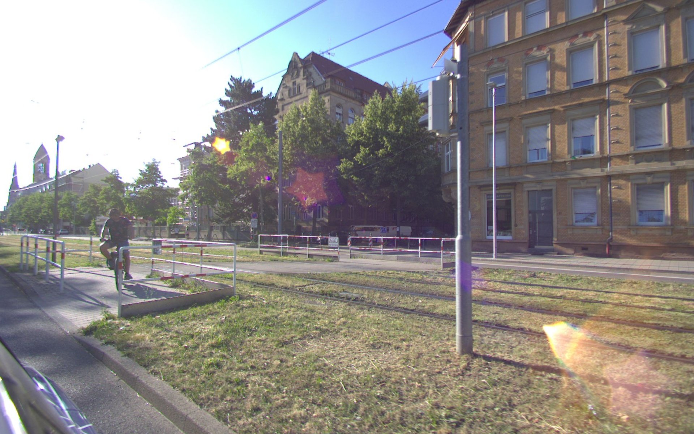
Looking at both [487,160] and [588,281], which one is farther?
[487,160]

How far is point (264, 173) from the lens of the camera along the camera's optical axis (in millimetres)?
31155

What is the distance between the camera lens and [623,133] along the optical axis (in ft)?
58.8

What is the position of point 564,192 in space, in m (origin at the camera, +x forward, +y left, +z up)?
(19.76, -12.21, 1.25)

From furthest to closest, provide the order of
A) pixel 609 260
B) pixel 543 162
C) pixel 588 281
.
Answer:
pixel 543 162 > pixel 609 260 > pixel 588 281

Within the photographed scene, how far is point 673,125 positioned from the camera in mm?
16709

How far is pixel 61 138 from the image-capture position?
12.8 m

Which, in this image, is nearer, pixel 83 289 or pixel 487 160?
pixel 83 289

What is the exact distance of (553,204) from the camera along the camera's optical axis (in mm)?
20314

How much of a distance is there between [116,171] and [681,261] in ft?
227

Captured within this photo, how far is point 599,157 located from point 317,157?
66.8 feet

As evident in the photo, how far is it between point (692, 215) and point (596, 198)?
3697mm

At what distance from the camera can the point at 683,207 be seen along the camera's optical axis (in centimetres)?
1642

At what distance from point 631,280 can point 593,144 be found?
1248 cm

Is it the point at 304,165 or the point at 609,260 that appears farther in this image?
the point at 304,165

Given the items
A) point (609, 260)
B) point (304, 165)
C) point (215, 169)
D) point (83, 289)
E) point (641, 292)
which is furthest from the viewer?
point (215, 169)

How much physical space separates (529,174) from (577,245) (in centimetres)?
454

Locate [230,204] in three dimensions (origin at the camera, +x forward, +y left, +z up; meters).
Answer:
(41.07, 12.68, 1.21)

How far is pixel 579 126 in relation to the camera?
1951 cm

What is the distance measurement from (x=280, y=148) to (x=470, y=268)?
23.3 metres

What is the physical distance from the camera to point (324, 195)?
38.8 meters

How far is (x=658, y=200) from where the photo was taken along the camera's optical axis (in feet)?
56.2

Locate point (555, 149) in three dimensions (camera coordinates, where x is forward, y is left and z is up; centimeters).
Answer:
(2013, -1191, 359)
